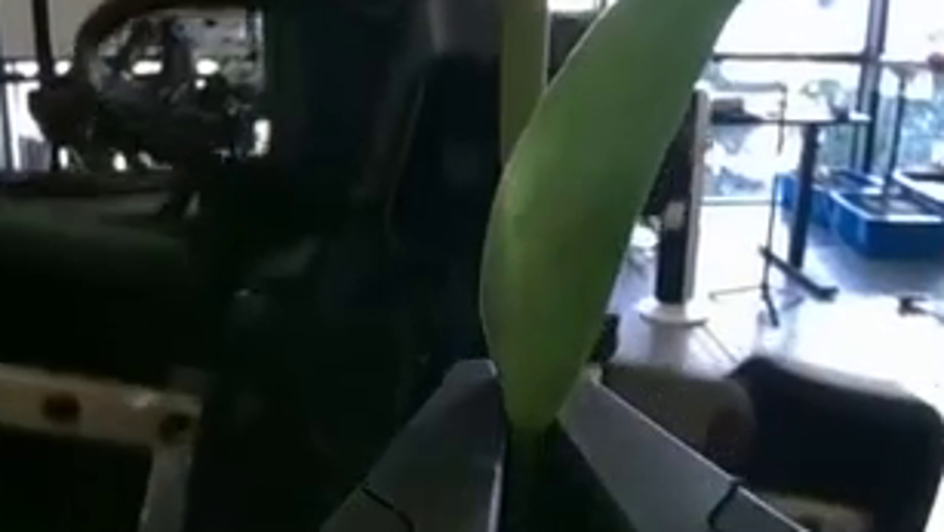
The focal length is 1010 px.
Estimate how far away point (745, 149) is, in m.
4.417
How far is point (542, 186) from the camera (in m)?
0.092
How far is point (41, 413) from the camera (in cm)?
17.9
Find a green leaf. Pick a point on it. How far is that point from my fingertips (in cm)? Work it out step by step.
Where the fingertips would meet: pixel (533, 415), depth ≈ 10.9 cm
Green leaf: pixel (604, 127), depth ≈ 9.0 cm
Ahead = object depth - fingertip depth = 9.0 - 10.9 = -1.9 cm
Right of the fingertips ≈ 0.5 cm
Down from the fingertips ≈ -2.9 cm
Straight-line distance = √(ahead² + right² + down²) = √((-1.9)² + 0.5² + (-2.9)²) = 3.5 cm
